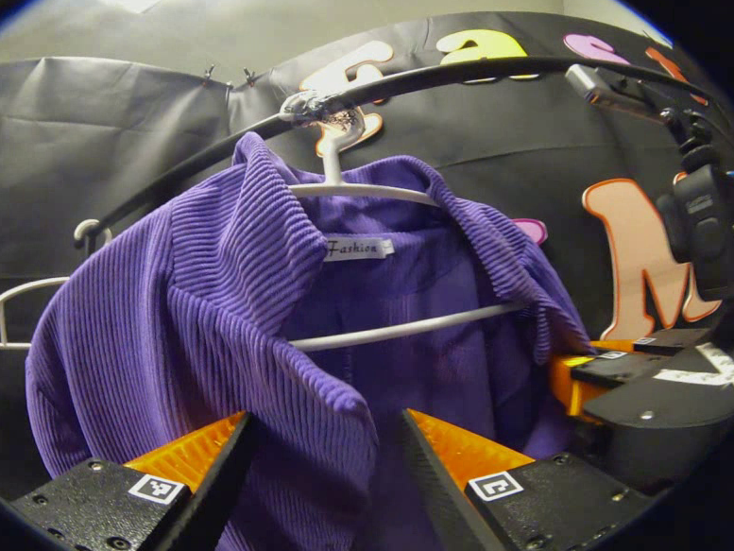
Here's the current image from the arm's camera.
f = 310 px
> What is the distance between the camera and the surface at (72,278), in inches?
3.9 in
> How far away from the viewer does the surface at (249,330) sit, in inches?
4.1 in
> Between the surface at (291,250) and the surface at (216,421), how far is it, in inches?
4.0 in
